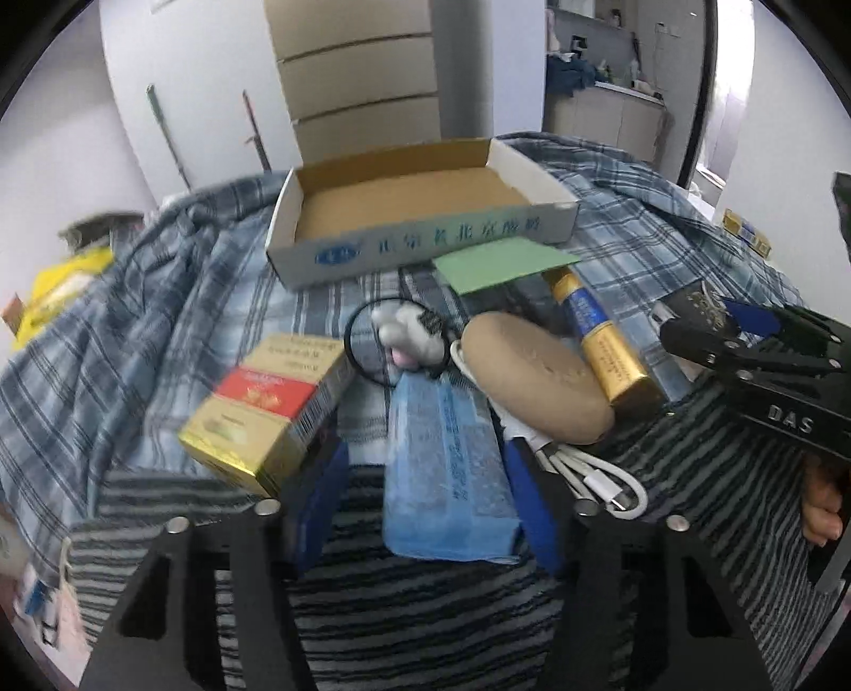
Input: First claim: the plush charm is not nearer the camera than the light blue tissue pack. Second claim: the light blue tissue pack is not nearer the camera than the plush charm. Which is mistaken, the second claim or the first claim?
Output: The second claim.
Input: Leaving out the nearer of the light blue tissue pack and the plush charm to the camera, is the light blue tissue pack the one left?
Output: No.
